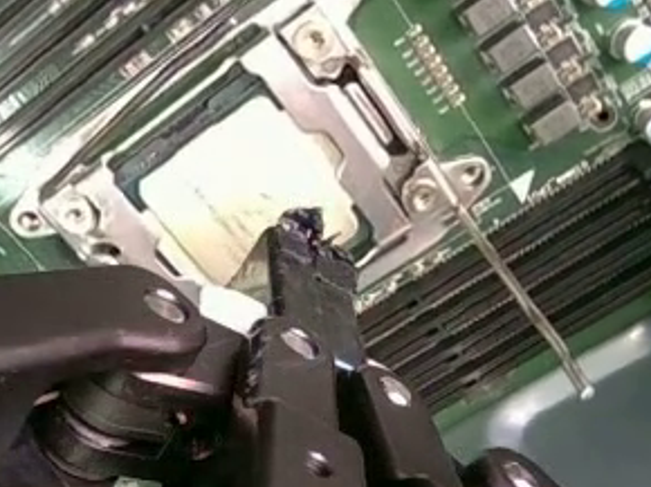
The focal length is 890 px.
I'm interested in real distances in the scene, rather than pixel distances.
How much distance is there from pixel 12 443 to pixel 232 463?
2.5cm

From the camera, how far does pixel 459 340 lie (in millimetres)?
241

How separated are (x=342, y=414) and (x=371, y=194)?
0.318 feet

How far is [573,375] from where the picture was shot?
24.6cm

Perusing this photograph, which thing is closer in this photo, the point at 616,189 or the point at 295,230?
the point at 295,230

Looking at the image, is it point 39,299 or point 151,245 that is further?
point 151,245

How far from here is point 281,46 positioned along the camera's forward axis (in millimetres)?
198

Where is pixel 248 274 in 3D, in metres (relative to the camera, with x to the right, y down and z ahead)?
(-0.014, 0.006, 0.163)

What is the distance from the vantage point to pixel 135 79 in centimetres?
20.4

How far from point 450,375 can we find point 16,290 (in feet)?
0.544

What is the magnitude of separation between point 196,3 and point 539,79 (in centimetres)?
7.8

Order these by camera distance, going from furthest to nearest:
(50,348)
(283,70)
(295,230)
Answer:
(283,70) > (295,230) > (50,348)

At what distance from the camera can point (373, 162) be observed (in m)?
0.212

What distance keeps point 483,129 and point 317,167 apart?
0.134ft

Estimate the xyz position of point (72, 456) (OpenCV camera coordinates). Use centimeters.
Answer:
(-3.1, 2.6, 10.5)

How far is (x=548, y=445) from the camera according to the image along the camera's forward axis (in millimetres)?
237

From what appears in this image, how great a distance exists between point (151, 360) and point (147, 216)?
10.9 centimetres

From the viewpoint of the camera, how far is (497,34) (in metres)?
0.206

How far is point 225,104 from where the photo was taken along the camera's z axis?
205 mm

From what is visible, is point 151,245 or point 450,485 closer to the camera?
point 450,485

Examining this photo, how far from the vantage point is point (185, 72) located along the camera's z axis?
0.204 metres

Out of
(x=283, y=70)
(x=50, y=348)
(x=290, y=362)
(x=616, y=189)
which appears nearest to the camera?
(x=50, y=348)

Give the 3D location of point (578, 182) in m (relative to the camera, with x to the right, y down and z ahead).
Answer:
(0.060, -0.014, 0.225)
